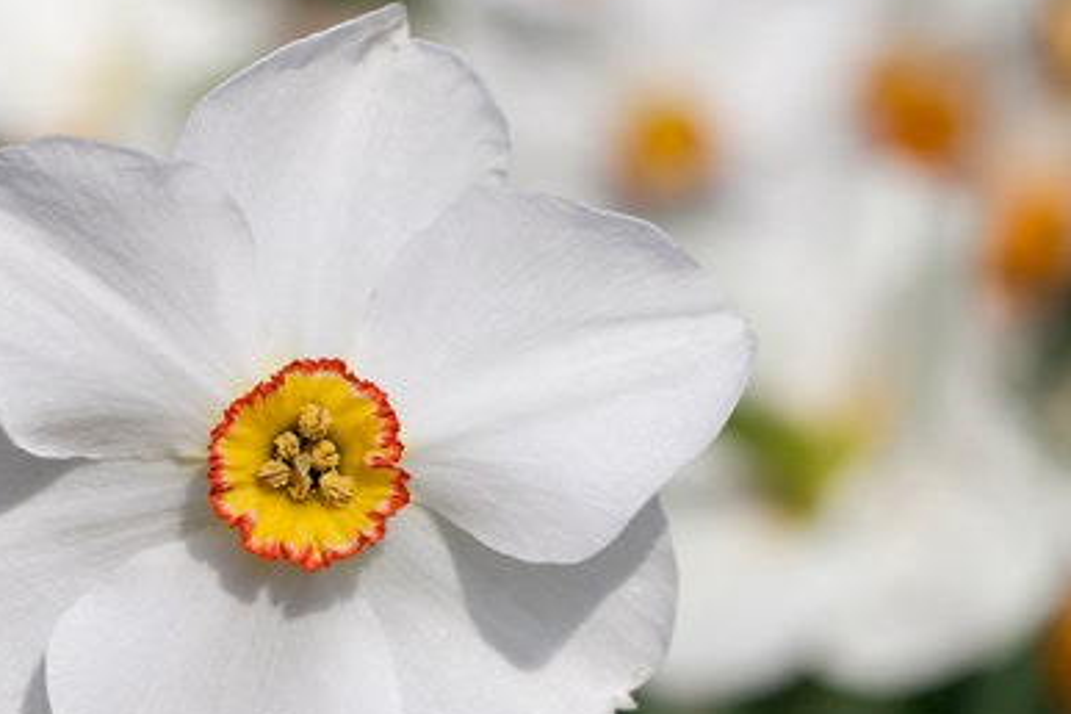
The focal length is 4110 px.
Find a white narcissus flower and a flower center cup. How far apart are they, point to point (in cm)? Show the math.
White narcissus flower: at (283, 466), depth ≈ 30.0 cm
Flower center cup: at (308, 466), depth ≈ 29.9 cm
Difference across the image ≈ 0.2 cm
Depth difference = 30.0 − 29.9 = 0.1 cm
Straight-line distance = √(difference across the image² + depth difference²) = √(0.2² + 0.1²) = 0.2 cm
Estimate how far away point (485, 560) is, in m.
0.308
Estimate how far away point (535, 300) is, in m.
0.301
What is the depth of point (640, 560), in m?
0.304
